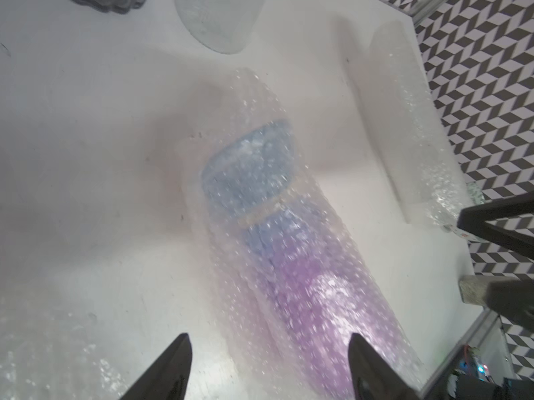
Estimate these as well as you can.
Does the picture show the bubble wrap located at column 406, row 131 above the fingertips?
Yes.

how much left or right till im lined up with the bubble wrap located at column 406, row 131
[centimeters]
26.3 cm right.

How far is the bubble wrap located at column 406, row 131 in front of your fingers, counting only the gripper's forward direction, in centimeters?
32.3 cm.

